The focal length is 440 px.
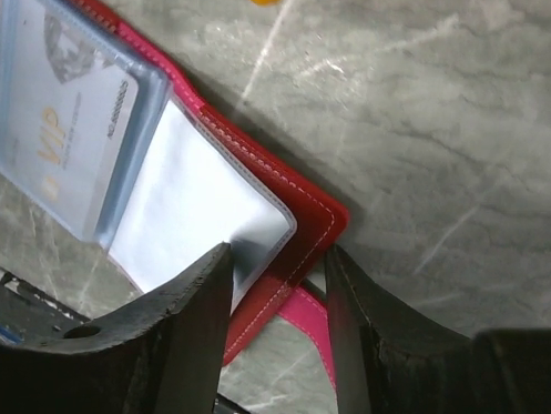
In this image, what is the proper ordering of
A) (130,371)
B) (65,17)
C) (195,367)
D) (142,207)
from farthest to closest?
(142,207), (65,17), (195,367), (130,371)

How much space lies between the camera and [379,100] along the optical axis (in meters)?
0.12

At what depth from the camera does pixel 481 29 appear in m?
0.10

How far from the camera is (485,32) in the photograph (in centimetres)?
10.0

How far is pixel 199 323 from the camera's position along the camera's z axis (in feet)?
0.33

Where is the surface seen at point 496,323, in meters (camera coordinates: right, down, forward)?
(0.069, 0.036, 0.132)

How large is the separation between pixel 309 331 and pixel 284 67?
0.325 ft

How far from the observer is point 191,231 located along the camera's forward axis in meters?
0.17

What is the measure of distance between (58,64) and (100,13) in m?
0.03

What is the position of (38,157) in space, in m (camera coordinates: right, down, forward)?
(-0.100, -0.021, 0.186)

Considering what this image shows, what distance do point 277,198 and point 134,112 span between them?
0.06 metres

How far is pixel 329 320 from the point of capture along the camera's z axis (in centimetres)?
13.7

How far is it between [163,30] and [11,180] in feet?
0.38

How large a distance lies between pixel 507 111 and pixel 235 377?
169 mm

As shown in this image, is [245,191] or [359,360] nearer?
[359,360]

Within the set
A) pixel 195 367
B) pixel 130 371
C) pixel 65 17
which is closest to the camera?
pixel 130 371

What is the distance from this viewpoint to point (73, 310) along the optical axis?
10.15 inches

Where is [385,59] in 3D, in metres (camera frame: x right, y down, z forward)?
(0.029, -0.039, 0.113)

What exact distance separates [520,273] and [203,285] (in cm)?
8.9

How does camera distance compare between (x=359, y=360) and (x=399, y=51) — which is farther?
(x=399, y=51)

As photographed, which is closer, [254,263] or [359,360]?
[359,360]

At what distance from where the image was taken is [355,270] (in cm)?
11.6

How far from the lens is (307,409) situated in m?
0.20
